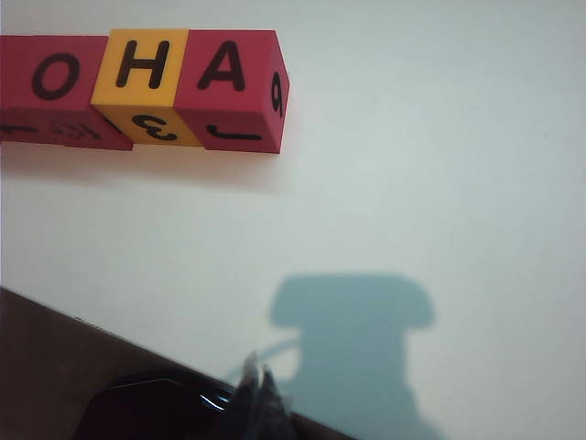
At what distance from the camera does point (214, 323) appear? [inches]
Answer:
It's about 9.5 in away.
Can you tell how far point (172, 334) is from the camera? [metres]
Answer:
It's about 0.242 m away.
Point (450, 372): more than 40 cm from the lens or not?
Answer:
nope
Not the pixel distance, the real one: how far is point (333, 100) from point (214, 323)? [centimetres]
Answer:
Just about 15.9 cm.
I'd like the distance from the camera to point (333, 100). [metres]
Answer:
It's 0.274 m away.
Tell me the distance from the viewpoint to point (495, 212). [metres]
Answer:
0.238 m or so.
